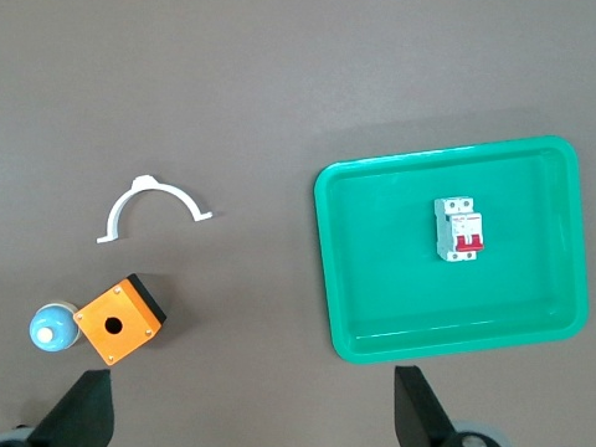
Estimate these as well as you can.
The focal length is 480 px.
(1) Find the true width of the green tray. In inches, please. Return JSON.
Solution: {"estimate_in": 13.1}
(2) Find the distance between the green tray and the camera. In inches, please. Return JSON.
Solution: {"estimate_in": 24.5}
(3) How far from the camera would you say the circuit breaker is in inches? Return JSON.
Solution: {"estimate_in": 22.3}
